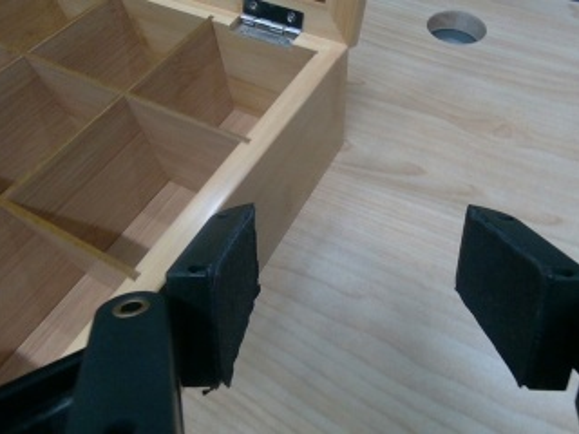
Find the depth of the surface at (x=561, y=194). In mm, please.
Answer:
It's roughly 226mm from the lens.
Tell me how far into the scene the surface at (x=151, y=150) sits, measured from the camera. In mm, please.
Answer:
Approximately 221mm.
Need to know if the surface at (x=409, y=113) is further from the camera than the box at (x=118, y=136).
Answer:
yes
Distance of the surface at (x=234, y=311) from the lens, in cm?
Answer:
About 8.5cm.
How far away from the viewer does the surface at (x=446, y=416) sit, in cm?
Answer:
Estimated at 17.0cm.
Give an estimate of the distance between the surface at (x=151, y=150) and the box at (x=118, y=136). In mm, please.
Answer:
Looks like 24mm.
